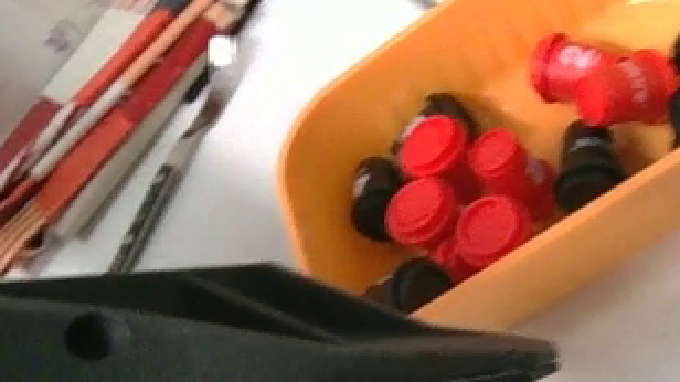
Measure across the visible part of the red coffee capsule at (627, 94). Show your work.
Real size ≈ 2.8 cm
Opposite edges: (626, 59), (629, 120)
Size in pixels = sqrt((629 - 626)^2 + (120 - 59)^2) = 61 px
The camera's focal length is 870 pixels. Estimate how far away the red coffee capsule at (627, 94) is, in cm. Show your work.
Depth = focal length * real size / size in pixels = 870 * 2.8 / 61 = 39.9 cm
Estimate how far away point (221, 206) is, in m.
0.563
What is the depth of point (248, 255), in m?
0.531
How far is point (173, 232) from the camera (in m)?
0.577
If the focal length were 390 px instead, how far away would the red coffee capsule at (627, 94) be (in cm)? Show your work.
Depth = focal length * real size / size in pixels = 390 * 2.8 / 61 = 17.9 cm
